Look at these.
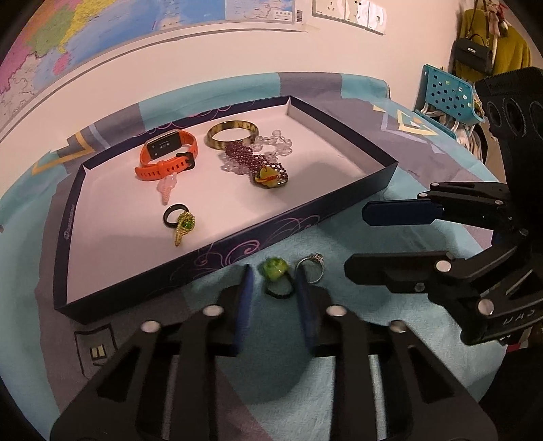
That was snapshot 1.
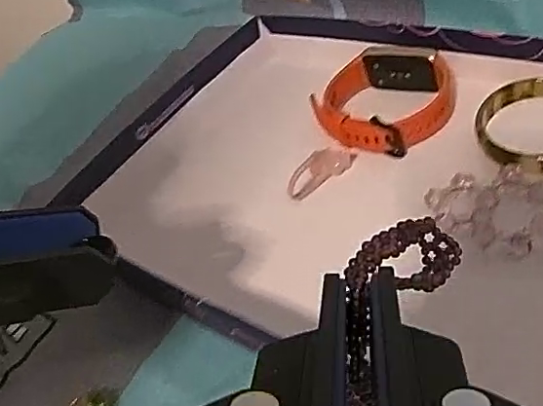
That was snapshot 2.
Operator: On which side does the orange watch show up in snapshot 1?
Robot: left
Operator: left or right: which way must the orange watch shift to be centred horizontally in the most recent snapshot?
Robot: left
